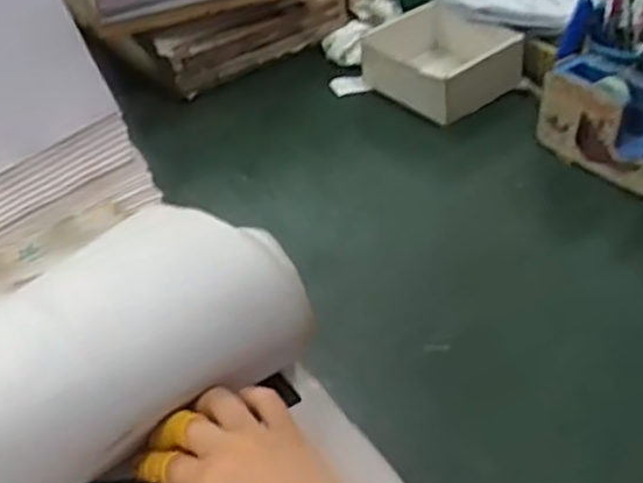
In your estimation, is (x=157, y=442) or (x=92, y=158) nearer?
(x=157, y=442)

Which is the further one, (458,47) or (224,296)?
(458,47)

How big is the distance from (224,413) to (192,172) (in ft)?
1.382

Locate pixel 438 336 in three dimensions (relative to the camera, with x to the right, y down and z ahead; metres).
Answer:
(0.090, 0.074, 0.624)

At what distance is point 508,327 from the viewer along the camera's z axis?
2.064 feet

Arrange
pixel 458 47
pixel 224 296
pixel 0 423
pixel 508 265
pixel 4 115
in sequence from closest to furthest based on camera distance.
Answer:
pixel 0 423, pixel 224 296, pixel 508 265, pixel 4 115, pixel 458 47

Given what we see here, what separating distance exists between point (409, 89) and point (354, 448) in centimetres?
47.4

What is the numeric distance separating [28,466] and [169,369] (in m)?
0.093

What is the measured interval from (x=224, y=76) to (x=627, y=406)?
57.9 cm

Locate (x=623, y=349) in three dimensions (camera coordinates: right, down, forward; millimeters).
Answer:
(221, 80, 598)

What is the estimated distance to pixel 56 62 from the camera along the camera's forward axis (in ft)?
2.461

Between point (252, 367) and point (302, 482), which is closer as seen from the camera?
point (302, 482)

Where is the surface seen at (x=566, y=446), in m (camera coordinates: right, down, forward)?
(0.172, 0.145, 0.569)

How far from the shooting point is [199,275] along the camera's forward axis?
46.5 centimetres

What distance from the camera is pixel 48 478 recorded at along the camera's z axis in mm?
426

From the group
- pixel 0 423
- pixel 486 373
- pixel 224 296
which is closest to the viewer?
pixel 0 423

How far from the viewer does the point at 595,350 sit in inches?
23.80

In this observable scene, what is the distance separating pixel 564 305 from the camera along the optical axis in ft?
2.147

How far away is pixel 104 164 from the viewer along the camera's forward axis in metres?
0.752

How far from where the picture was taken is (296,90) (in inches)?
37.05

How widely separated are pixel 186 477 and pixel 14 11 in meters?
0.498

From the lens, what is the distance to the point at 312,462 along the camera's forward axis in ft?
1.453

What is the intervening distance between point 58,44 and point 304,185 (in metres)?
0.266
